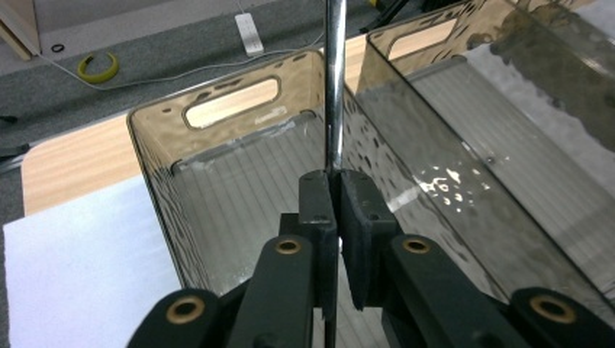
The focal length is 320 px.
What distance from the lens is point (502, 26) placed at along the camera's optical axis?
12.14 inches

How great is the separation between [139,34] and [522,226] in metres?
1.589

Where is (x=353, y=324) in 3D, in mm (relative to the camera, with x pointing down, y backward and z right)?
(108, -225, 34)

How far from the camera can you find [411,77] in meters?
0.349

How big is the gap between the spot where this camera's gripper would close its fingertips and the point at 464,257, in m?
0.120

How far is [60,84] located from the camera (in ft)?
3.975

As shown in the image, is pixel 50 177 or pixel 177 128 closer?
pixel 177 128

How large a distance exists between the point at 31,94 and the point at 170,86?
0.518 meters

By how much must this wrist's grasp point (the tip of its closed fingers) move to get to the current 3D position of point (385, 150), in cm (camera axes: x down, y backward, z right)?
(-2.3, -10.6, 4.4)

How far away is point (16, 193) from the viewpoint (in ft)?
3.308

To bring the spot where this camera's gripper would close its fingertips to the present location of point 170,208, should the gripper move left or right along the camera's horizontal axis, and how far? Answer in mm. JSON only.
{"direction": "left", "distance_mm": 105}

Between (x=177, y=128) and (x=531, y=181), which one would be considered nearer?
(x=177, y=128)

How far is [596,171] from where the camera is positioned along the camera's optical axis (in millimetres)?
285

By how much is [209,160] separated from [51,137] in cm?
114.5

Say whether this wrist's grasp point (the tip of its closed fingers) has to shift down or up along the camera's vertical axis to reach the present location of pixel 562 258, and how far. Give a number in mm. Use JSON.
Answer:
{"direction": "down", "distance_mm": 42}

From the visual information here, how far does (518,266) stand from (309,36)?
134.7 centimetres

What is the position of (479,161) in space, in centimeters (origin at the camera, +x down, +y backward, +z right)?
(-0.8, -20.7, 11.5)

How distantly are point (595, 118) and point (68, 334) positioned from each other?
0.450 meters

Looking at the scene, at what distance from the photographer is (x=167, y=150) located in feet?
0.892

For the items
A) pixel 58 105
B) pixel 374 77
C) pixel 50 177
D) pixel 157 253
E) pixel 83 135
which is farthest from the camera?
pixel 58 105

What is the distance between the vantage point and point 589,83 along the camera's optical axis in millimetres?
262

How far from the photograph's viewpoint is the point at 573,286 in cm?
18.0

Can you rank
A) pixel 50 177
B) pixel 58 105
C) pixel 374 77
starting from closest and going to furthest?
pixel 374 77, pixel 50 177, pixel 58 105

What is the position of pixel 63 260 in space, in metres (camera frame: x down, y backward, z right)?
(0.068, -0.246, -0.192)

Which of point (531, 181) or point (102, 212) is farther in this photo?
point (531, 181)

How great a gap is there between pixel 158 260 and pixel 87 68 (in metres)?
1.358

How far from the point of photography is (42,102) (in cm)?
116.8
